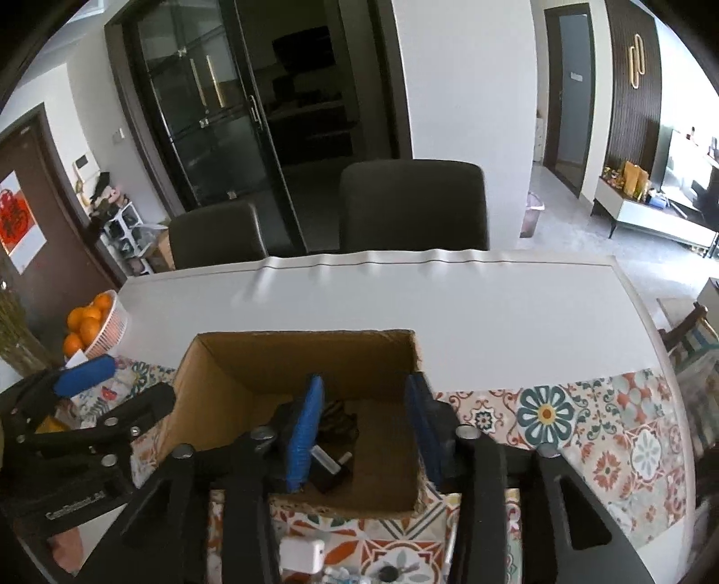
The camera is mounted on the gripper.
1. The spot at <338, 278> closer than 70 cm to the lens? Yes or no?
yes
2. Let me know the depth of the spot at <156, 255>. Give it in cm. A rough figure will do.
149 cm
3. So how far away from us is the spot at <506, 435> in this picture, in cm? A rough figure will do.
29 cm
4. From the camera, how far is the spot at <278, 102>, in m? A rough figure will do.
2.48 m
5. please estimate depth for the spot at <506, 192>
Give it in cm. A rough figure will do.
119 cm
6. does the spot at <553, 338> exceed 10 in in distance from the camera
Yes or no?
yes
